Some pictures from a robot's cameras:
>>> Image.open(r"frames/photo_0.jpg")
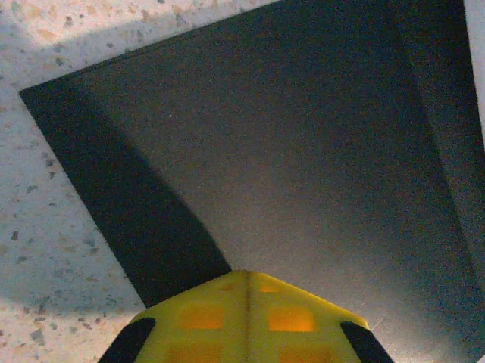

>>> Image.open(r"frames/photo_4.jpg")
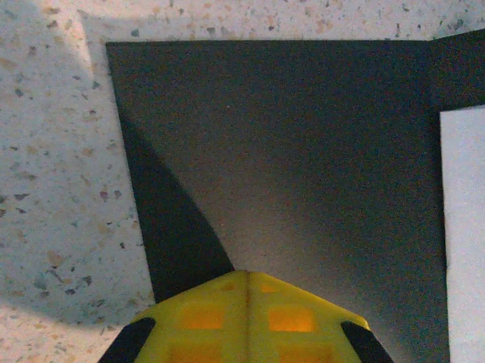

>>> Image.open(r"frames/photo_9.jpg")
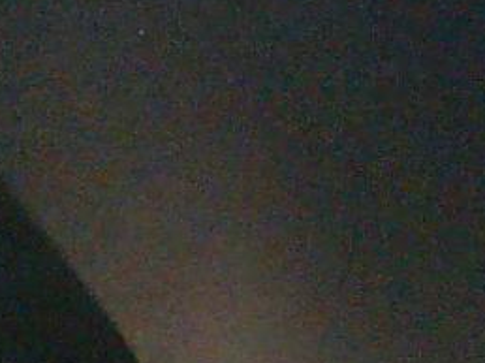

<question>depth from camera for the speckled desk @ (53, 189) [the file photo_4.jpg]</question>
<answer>7.4 cm</answer>
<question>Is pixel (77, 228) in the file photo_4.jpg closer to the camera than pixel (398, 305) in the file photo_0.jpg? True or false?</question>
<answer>true</answer>
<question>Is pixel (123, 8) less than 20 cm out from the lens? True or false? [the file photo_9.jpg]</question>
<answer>true</answer>
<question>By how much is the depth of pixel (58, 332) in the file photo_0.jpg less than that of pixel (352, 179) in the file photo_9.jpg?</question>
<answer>2.2 cm</answer>
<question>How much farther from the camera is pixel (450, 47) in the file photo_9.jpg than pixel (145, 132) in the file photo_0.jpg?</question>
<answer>2.5 cm</answer>
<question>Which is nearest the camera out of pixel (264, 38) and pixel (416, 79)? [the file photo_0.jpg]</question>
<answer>pixel (264, 38)</answer>
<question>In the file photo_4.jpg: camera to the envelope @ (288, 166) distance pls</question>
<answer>9.9 cm</answer>
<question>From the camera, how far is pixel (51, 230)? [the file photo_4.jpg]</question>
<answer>7.4 cm</answer>
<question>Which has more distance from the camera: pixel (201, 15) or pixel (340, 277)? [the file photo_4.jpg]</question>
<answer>pixel (340, 277)</answer>
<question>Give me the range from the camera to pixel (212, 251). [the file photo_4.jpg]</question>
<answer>9.0 cm</answer>
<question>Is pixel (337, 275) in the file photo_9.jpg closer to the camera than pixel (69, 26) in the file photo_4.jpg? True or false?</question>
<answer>false</answer>
